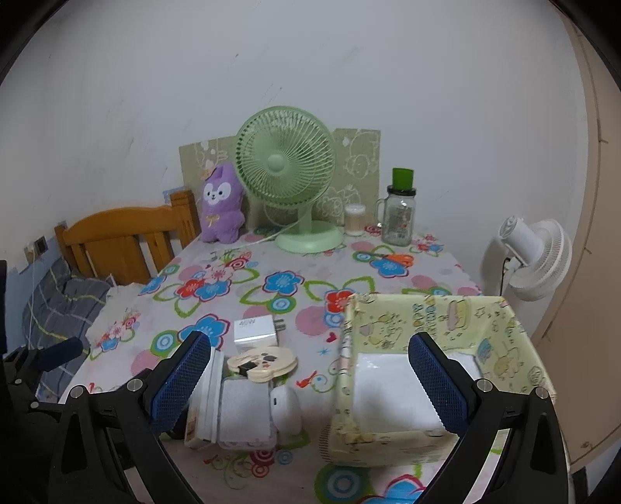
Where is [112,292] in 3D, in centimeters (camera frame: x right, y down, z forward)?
(-62.2, 8.5, 56.5)

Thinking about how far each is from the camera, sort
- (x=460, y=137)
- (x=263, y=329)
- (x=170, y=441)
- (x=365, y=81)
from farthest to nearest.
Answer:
1. (x=460, y=137)
2. (x=365, y=81)
3. (x=263, y=329)
4. (x=170, y=441)

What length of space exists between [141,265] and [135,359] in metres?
0.666

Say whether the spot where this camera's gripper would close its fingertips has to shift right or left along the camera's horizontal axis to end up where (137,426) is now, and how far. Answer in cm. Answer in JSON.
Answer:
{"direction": "left", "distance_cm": 5.0}

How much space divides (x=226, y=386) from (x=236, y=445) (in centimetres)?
7.0

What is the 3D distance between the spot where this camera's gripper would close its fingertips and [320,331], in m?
0.214

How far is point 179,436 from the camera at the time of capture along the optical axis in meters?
0.182

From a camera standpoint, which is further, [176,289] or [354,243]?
[354,243]

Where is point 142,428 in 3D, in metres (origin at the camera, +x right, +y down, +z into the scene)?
(-0.047, 0.046, 0.043)

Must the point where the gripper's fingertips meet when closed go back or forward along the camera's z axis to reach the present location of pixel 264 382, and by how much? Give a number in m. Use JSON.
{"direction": "forward", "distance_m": 0.100}

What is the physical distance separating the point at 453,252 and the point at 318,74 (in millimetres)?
702

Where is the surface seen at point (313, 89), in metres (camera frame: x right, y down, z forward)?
(0.013, -0.470, 0.511)

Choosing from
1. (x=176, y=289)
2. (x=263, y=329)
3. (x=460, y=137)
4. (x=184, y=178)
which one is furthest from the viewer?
(x=184, y=178)

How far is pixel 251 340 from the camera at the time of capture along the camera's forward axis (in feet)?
0.969

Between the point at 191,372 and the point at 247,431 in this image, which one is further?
the point at 247,431

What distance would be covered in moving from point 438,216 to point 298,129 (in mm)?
518

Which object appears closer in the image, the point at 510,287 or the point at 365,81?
the point at 365,81

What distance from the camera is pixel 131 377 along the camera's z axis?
0.245 metres

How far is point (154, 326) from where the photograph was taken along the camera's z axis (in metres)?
0.343

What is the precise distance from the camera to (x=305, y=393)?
0.809 ft

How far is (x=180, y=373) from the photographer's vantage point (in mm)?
76

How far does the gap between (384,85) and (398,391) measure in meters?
0.689

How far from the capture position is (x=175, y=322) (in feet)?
1.164

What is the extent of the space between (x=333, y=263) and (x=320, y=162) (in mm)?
209

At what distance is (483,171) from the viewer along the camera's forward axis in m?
0.569

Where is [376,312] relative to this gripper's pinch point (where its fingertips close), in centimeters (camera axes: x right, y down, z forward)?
(7.1, 1.3, 11.4)

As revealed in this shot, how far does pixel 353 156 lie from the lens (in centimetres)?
60.1
